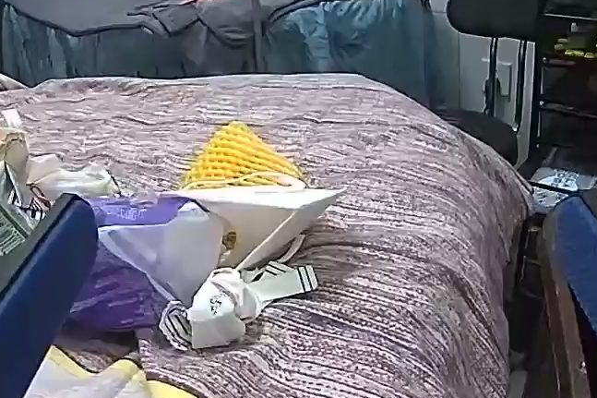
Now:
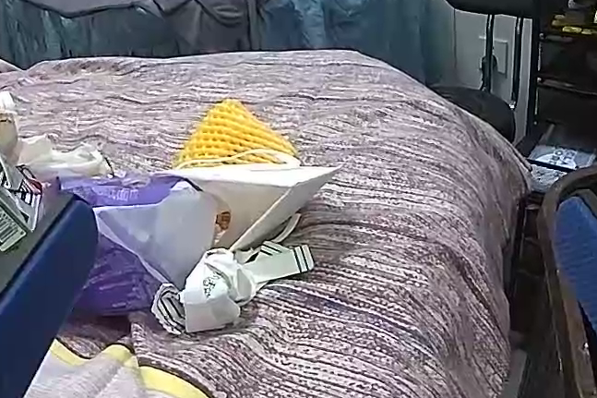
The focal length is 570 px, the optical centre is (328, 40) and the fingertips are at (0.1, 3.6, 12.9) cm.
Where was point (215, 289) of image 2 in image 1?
[221, 307]
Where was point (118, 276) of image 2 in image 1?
[126, 294]
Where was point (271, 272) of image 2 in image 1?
[276, 291]
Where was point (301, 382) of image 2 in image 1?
out of view
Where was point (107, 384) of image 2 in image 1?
[115, 397]
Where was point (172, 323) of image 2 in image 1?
[178, 339]
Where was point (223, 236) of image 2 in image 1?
[229, 256]
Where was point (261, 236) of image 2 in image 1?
[266, 257]
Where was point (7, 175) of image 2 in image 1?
[18, 194]
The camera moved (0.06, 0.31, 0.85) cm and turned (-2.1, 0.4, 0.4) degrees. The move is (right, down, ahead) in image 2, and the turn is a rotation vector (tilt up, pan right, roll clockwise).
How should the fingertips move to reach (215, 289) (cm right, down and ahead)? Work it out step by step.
Match in image 1: (221, 307)
Lens distortion: too large to triangulate
Depth ~ 23.3 cm
Right of the camera ~ -5.0 cm
Down from the camera ~ 11.1 cm
Offset = (right, down, depth) - fingertips = (-5.0, 11.1, 23.3) - (0.1, 3.6, 12.9) = (-5.1, 7.5, 10.4) cm
Would closing now pinch that exact spot? no
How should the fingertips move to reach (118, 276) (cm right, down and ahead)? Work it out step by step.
Match in image 1: (126, 294)
Lens distortion: too large to triangulate
Depth ~ 26.5 cm
Right of the camera ~ -11.0 cm
Down from the camera ~ 12.3 cm
Offset = (right, down, depth) - fingertips = (-11.0, 12.3, 26.5) - (0.1, 3.6, 12.9) = (-11.1, 8.7, 13.6) cm
Would closing now pinch that exact spot? no
